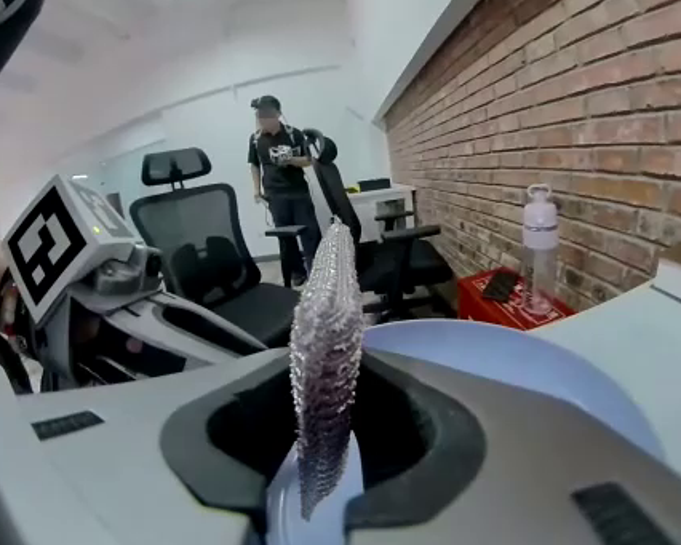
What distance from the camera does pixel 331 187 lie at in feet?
3.441

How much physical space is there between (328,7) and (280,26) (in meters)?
0.584

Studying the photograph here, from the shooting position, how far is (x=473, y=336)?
0.661 ft

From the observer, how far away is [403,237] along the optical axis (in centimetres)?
96.5

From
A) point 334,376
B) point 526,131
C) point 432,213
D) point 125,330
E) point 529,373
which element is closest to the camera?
point 334,376

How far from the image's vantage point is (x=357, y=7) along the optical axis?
4.413 feet

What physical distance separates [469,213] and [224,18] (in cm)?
329.2

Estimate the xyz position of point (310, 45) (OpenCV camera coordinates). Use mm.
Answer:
(-301, -2403, 1887)

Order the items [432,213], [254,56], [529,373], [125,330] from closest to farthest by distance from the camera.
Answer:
[125,330] → [529,373] → [432,213] → [254,56]

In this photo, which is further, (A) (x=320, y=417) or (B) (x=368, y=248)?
(B) (x=368, y=248)

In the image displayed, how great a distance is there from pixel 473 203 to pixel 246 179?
2409 mm

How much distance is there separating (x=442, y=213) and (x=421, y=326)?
50.39 inches

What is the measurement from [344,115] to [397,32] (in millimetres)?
1458

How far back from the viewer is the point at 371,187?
6.074ft

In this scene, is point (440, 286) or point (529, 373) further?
point (440, 286)

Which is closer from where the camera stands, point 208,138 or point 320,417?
point 320,417

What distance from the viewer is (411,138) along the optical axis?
1.545 m

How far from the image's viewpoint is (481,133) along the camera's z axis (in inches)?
29.83

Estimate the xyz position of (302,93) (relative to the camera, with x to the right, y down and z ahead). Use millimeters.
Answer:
(-396, -1900, 2128)

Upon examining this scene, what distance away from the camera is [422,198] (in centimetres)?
160.9

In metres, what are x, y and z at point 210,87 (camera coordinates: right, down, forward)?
(-1.503, -2.071, 2.040)

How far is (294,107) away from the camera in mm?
2193
